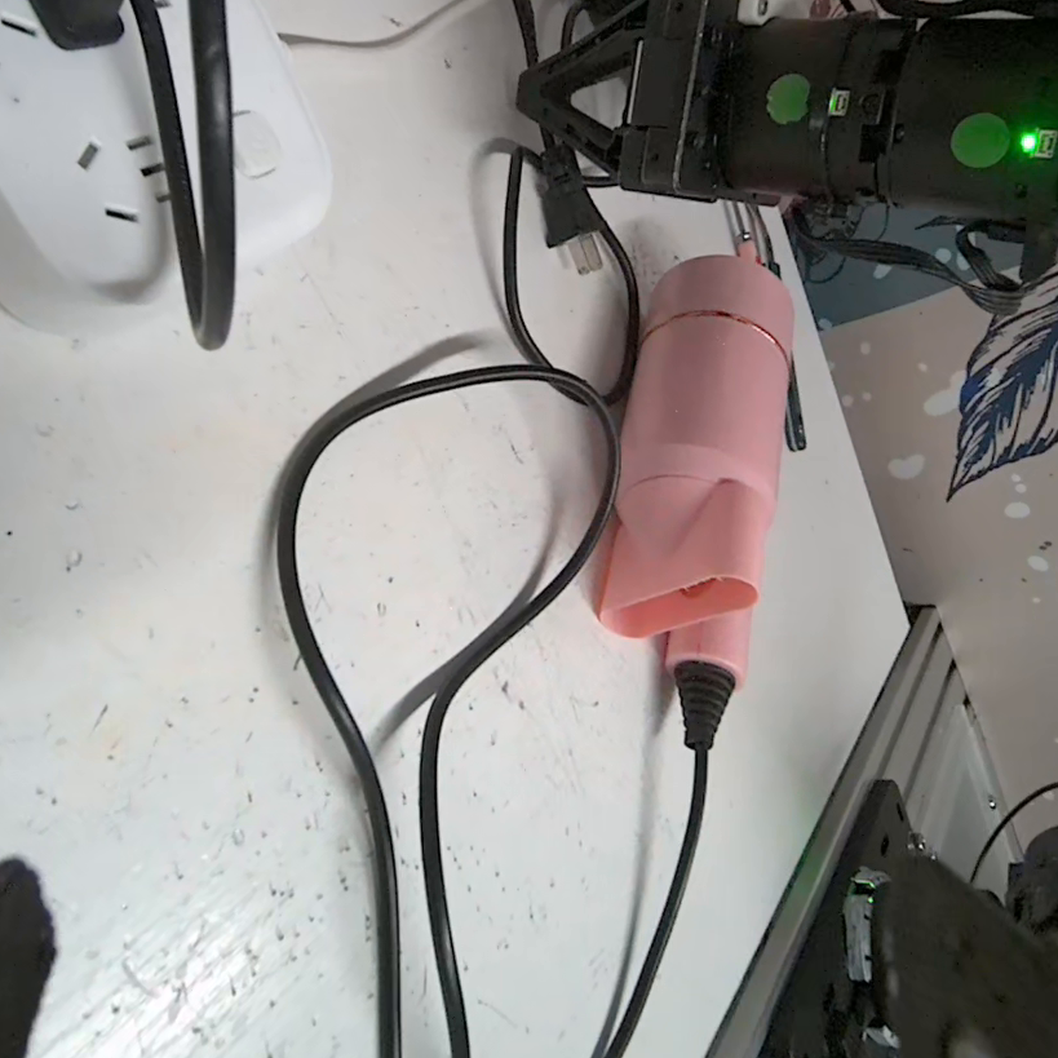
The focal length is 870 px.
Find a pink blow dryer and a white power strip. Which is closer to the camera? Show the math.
Pink blow dryer: pixel (703, 430), depth ≈ 33.5 cm
White power strip: pixel (22, 123), depth ≈ 18.4 cm
Comparison: 18.4 < 33.5
Closer: white power strip
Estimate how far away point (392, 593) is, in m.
0.269
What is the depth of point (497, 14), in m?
0.393
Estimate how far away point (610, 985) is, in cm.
30.3
